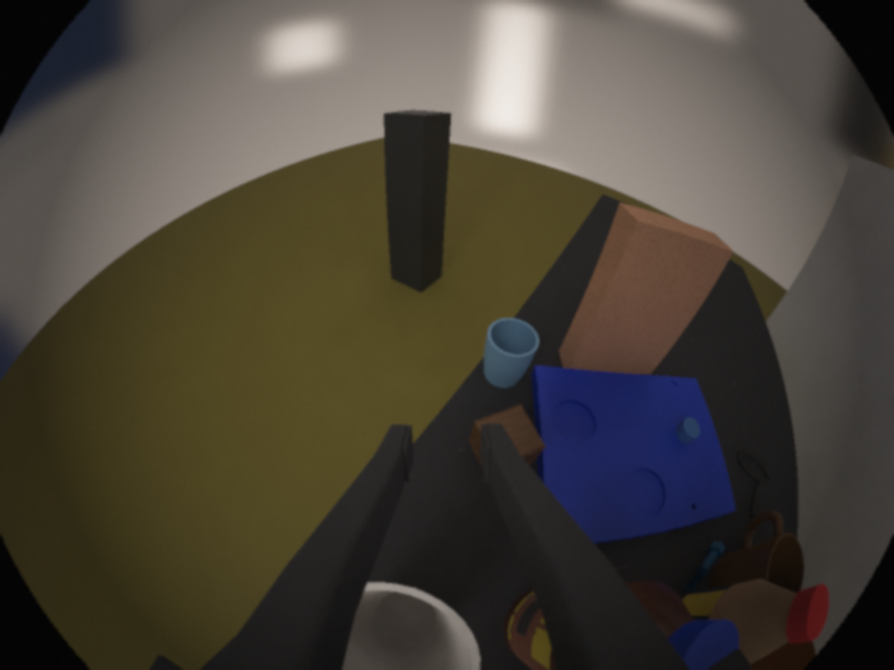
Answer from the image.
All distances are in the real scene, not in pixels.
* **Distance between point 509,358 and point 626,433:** 135 mm
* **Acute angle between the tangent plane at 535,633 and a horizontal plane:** 90 deg
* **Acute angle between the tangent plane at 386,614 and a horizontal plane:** 0 deg
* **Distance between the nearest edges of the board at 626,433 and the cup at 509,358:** 10 mm
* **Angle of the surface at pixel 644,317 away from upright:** 0 deg
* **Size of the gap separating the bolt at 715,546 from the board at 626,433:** 23 mm
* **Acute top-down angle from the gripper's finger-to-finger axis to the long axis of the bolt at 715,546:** 29 deg
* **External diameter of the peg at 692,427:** 24 mm
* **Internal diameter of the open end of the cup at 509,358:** 41 mm
